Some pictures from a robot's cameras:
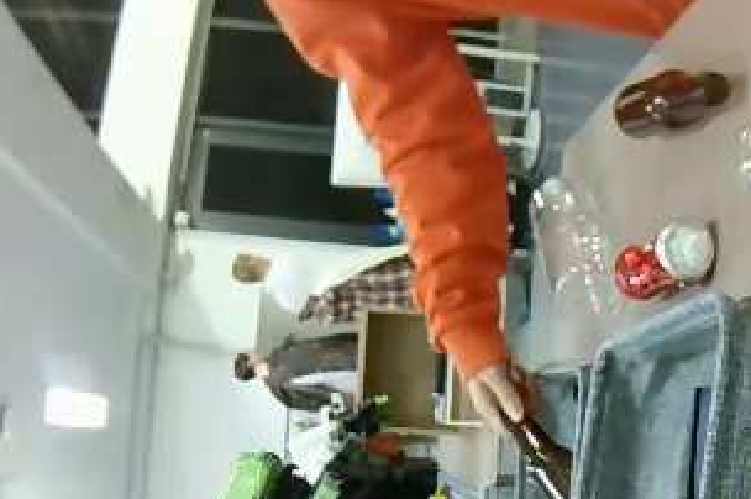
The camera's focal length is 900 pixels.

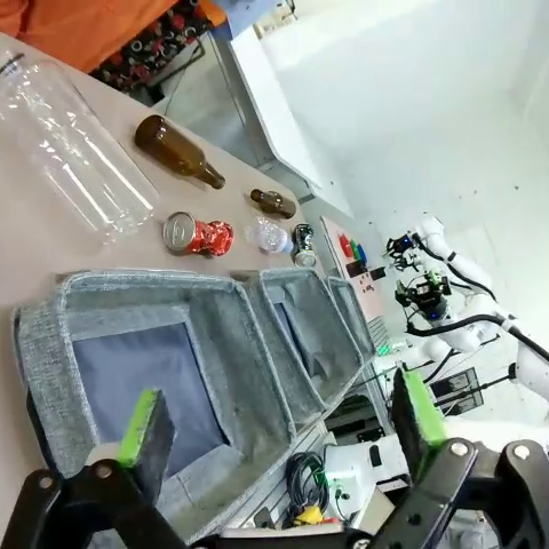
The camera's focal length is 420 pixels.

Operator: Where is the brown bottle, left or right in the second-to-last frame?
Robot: Right
